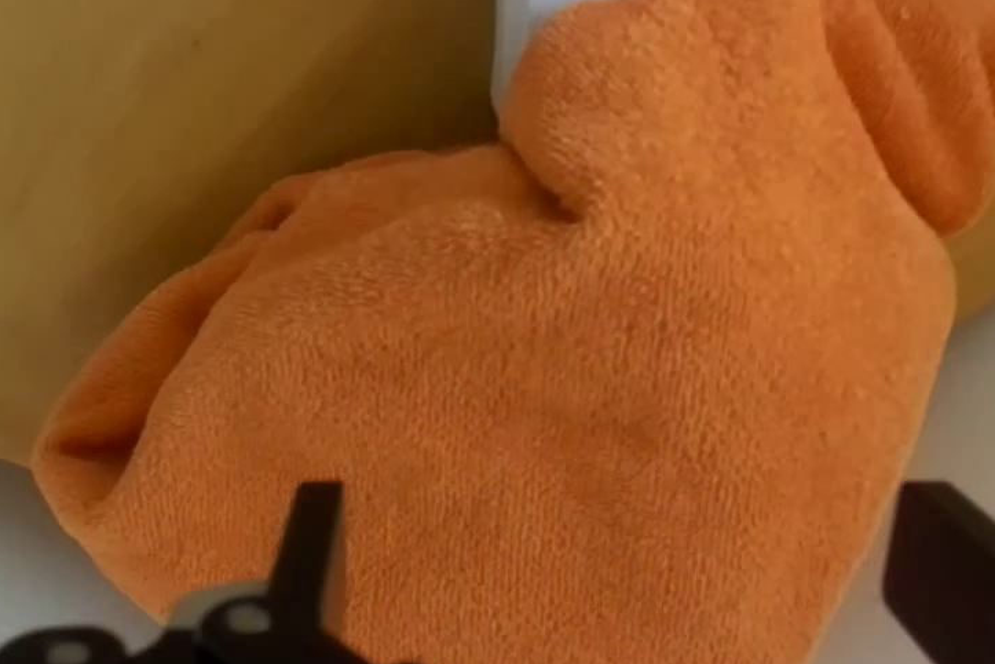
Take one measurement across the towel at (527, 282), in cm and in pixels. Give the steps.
Actual size ≈ 19.8 cm
Edges: (281, 182), (914, 439)
Size in pixels = √((914 − 281)² + (439 − 182)²) = 683 px
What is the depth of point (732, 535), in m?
0.241
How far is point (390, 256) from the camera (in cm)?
23.2
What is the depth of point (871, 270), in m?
0.250
